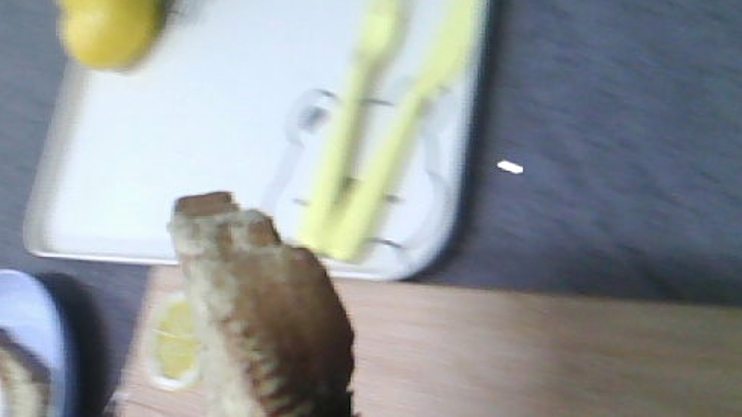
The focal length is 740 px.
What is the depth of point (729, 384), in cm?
23.1
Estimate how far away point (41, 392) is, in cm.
48.5
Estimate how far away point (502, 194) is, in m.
0.326
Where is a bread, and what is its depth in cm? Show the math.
Position in the image: (274, 327)
Opposite edges: (203, 366), (352, 334)
Apparent size = sqrt((352 - 203)^2 + (366 - 334)^2) = 152 px
Real size ≈ 2.2 cm
Depth = focal length * real size / apparent size = 740 * 2.2 / 152 = 10.7 cm
